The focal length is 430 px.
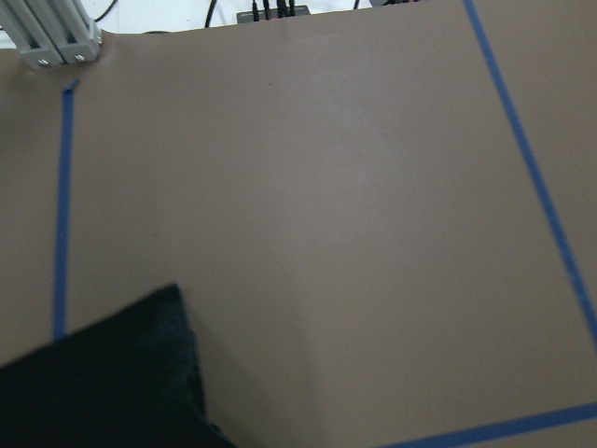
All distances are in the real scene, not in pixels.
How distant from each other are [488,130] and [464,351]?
0.657ft

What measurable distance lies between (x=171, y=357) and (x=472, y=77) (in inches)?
14.39

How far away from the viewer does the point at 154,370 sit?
1.006 feet

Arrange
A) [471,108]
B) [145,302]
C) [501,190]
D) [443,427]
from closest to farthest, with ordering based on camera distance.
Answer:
1. [443,427]
2. [145,302]
3. [501,190]
4. [471,108]

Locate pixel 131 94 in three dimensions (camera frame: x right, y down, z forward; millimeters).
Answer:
(-155, -118, 399)

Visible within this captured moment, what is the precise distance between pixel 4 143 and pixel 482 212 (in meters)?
0.418

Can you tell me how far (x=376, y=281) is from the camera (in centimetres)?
33.8

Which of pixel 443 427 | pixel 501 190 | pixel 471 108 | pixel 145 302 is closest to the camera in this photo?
pixel 443 427

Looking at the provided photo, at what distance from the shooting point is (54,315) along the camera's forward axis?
32.4 cm

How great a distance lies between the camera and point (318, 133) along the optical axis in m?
0.388

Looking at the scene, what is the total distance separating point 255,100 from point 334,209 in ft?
0.428

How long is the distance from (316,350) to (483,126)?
0.251m

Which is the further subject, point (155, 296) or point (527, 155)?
point (527, 155)

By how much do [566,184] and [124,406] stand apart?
393 millimetres

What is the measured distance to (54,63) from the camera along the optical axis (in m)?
0.402

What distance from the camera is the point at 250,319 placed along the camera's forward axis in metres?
0.325

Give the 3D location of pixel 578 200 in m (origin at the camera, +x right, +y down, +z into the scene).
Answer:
(0.238, -0.019, 0.367)

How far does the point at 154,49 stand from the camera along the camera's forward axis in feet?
1.376

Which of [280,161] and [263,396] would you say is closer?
[263,396]

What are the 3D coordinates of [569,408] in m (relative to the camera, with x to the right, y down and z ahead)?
(0.192, 0.132, 0.305)

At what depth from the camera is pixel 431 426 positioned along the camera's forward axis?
0.300 m

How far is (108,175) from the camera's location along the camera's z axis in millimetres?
368
